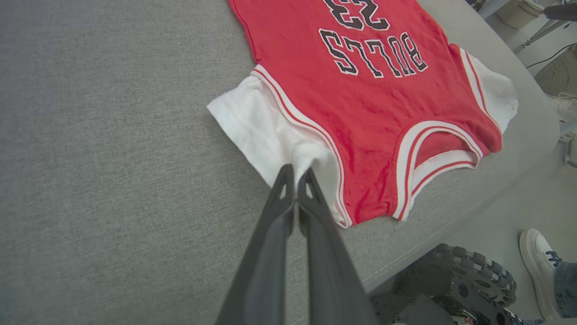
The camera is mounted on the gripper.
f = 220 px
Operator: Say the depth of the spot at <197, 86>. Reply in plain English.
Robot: 17.6 centimetres.
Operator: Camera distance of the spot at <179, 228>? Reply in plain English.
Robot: 13.9 centimetres from the camera.
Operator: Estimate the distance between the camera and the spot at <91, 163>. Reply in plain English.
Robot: The camera is 13.4 centimetres from the spot at <91, 163>.
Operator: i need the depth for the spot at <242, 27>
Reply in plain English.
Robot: The spot at <242, 27> sits about 21.7 centimetres away.
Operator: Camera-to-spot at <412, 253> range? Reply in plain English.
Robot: Approximately 19.9 centimetres.
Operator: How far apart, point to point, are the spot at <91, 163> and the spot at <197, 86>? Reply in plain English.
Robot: It comes to 8.9 centimetres.
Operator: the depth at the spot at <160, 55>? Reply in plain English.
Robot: Roughly 17.6 centimetres from the viewpoint.
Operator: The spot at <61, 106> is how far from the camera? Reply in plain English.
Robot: The spot at <61, 106> sits about 13.9 centimetres away.
